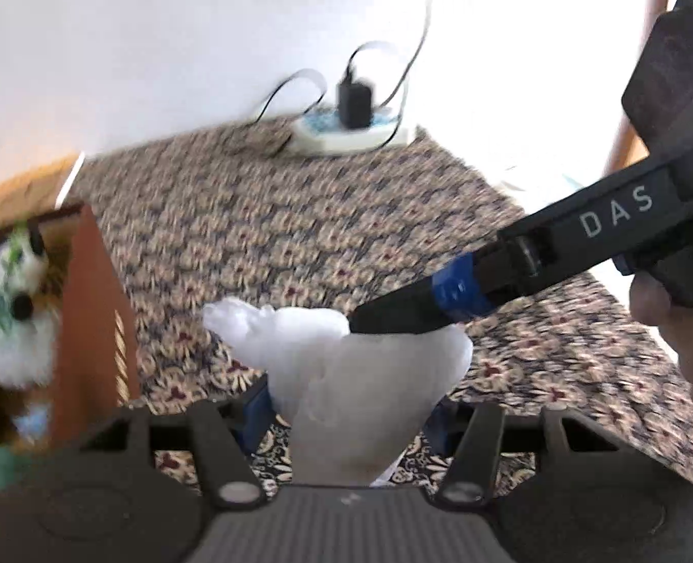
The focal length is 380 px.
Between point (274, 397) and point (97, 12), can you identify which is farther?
point (97, 12)

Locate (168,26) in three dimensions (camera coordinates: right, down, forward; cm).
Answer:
(-28.8, -41.2, 45.9)

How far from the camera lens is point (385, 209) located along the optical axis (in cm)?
41.1

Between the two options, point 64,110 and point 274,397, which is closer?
point 274,397

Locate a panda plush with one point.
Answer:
[17, 302]

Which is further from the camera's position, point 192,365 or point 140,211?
point 140,211

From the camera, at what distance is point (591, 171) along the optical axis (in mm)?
1091

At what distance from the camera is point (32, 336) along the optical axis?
178 mm

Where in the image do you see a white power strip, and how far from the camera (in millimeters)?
(341, 142), 494 millimeters

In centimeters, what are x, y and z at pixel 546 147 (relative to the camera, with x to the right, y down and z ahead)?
(57.5, -39.1, 93.9)

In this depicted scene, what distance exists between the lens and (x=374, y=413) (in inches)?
4.61

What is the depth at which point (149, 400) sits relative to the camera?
227mm

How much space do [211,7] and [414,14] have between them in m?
0.375

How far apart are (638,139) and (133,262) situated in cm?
151.2

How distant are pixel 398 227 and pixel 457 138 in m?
0.555

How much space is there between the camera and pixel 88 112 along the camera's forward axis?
488 millimetres

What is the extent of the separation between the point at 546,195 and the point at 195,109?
2.366 feet

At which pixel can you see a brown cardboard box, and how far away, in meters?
(91, 307), 0.171 meters

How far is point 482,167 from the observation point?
783 mm

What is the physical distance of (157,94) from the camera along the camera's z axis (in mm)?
528
